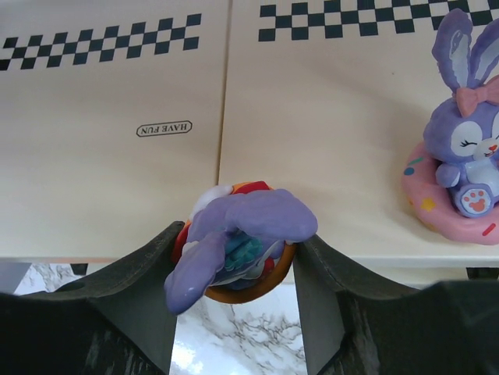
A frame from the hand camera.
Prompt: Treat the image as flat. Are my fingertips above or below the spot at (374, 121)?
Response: The fingertips appear below the spot at (374, 121) in the image.

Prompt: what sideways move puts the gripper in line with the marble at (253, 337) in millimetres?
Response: The left-right offset of the marble at (253, 337) with respect to the end effector is 9 millimeters right.

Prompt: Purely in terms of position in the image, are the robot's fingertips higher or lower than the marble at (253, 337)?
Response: In the image, the robot's fingertips appear higher than the marble at (253, 337).

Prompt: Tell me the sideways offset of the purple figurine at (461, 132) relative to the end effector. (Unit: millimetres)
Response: Relative to the jaws, the side-to-side position of the purple figurine at (461, 132) is 102 millimeters right.

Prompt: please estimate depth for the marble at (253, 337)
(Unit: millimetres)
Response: The marble at (253, 337) appears at a camera distance of 371 millimeters.

